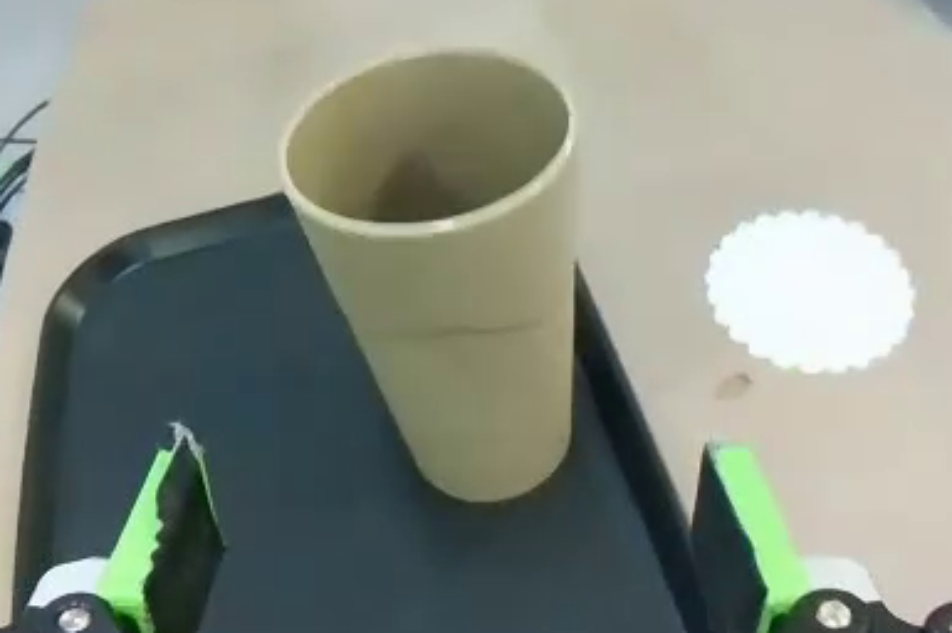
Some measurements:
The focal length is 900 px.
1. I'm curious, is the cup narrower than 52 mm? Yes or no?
No.
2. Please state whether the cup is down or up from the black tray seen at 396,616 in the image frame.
Up.
